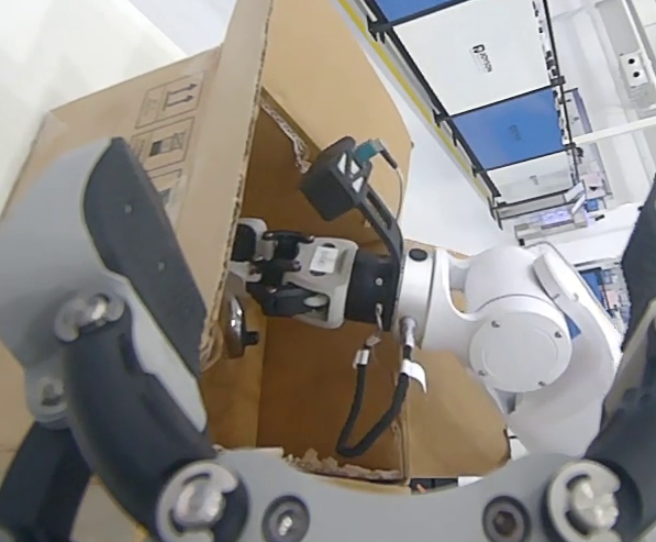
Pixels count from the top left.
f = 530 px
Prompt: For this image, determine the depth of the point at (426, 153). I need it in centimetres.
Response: 387.2 centimeters or so.

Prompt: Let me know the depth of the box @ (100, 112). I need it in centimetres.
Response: The camera is 36.8 centimeters from the box @ (100, 112).

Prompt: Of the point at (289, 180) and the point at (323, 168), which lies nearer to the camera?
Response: The point at (323, 168) is nearer.

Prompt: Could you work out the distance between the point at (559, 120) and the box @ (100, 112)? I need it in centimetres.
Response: Best guess: 469.1 centimeters.

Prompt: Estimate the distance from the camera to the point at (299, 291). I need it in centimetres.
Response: I'd say 41.4 centimeters.

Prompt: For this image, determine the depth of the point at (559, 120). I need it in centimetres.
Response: That's 432.9 centimeters.

